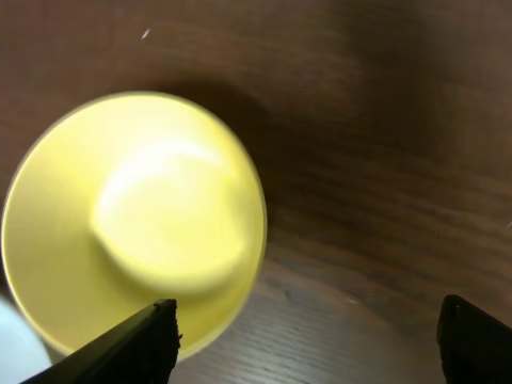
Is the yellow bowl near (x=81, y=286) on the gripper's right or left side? Left
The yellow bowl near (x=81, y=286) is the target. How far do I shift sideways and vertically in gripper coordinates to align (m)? 0.109 m to the left and 0.045 m down
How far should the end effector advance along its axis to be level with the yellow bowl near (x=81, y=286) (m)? Approx. 0.062 m
